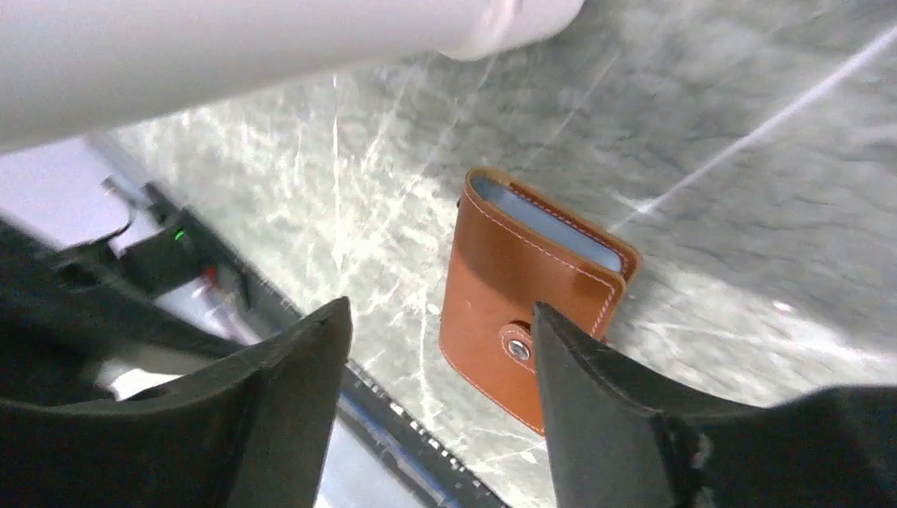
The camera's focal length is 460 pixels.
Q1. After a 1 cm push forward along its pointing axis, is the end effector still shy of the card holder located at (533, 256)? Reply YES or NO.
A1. YES

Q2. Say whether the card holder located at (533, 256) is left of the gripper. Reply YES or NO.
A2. NO

